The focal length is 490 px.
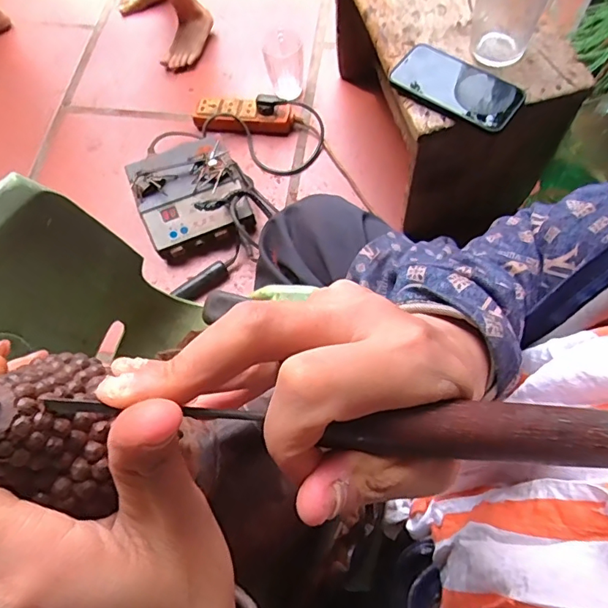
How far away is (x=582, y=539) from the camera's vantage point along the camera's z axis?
222 millimetres

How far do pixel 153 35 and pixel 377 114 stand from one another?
1.671ft

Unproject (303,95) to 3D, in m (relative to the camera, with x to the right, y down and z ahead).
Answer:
(0.001, -0.420, 0.962)

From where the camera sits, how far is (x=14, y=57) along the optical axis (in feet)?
3.42

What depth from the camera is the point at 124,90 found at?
1.00 metres

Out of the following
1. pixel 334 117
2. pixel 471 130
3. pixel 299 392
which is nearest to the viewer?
pixel 299 392

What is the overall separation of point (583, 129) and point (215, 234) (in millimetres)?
575

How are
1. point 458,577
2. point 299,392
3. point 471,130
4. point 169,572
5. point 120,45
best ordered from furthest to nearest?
point 120,45 → point 471,130 → point 458,577 → point 169,572 → point 299,392

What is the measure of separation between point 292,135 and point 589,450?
873 mm

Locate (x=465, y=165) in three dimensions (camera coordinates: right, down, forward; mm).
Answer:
(222, -191, 649)

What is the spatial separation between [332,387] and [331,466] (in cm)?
2.8

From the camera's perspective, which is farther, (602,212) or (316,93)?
(316,93)

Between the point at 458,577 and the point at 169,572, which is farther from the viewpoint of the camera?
the point at 458,577

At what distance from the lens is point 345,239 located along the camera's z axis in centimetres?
58.5

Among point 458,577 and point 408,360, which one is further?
point 458,577

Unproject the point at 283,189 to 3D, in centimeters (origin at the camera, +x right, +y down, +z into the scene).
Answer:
(-3.5, -21.3, 89.6)

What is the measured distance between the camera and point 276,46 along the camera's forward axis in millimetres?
935

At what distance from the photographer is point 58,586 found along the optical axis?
0.441 feet

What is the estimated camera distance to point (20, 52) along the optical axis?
1046 millimetres

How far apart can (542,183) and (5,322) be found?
0.72 metres

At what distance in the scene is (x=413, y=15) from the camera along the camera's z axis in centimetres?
63.9

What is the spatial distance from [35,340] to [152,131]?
0.68 meters

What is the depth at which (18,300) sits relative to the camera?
0.38 meters
